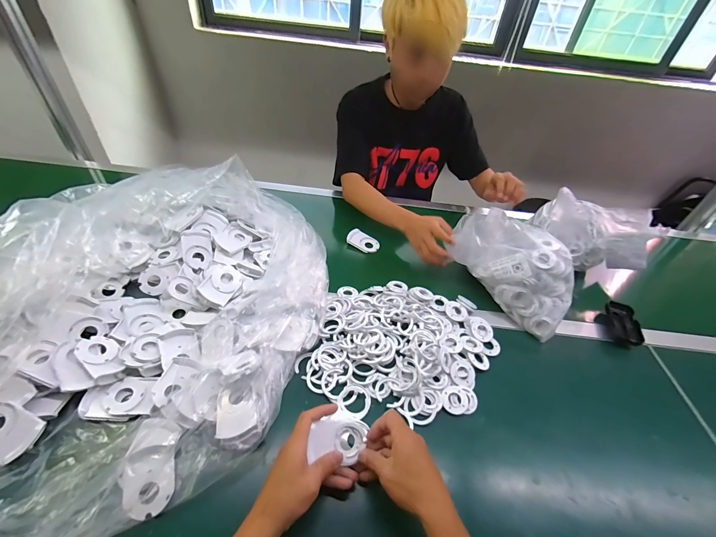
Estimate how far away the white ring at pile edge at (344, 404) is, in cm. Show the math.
Edges: (338, 395), (368, 410)
Actual size ≈ 5.6 cm
Size in pixels = √((368 - 338)² + (410 - 395)²) = 34 px
Focal length ≈ 320 px
Depth = focal length · actual size / size in pixels = 320 · 5.6 / 34 = 52.7 cm
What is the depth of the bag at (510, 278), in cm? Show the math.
Edges: (465, 214), (568, 310)
Actual size ≈ 31.3 cm
Size in pixels = √((568 - 465)² + (310 - 214)²) = 141 px
Depth = focal length · actual size / size in pixels = 320 · 31.3 / 141 = 71.0 cm
